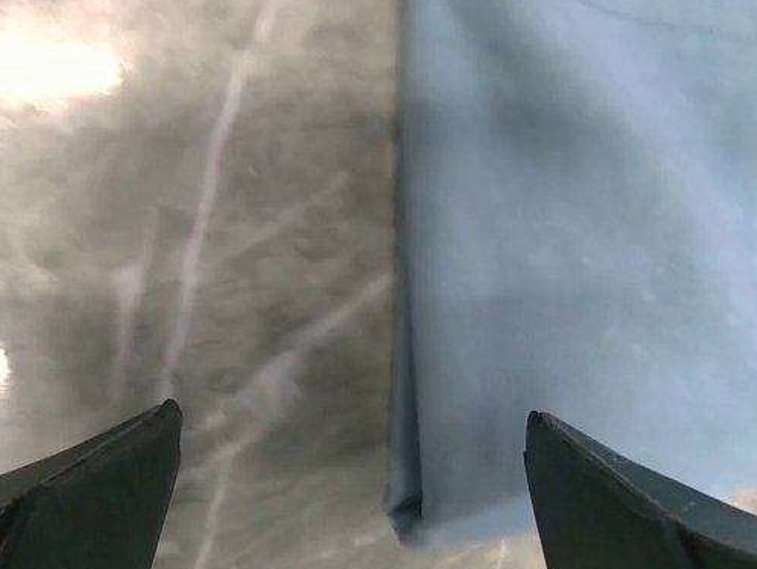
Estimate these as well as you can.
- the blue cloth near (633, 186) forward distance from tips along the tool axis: 71 millimeters
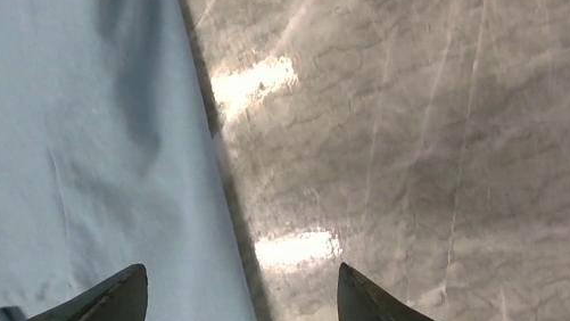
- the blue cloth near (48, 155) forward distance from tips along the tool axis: 77 millimeters
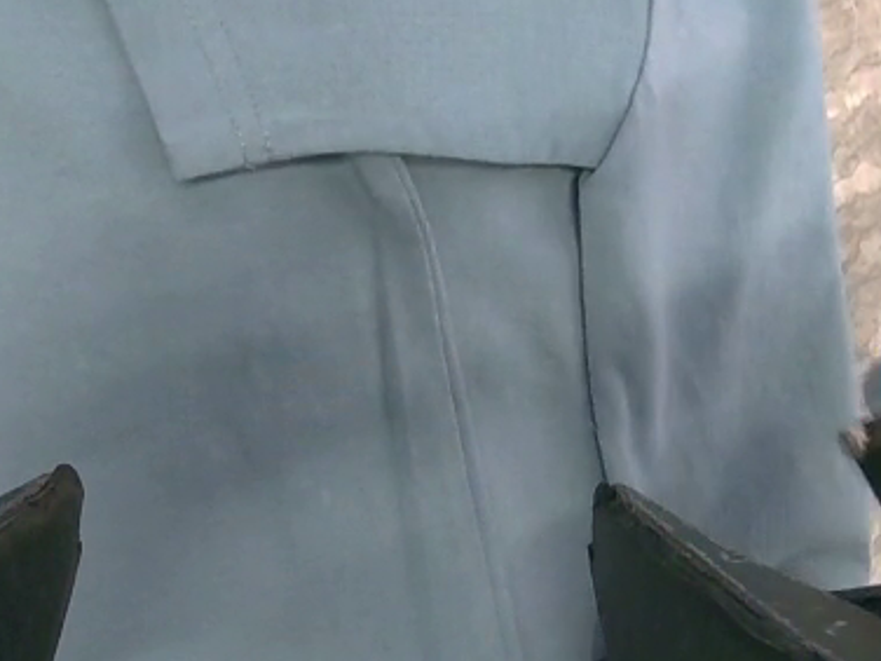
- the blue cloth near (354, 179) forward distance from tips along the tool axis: 114 millimeters
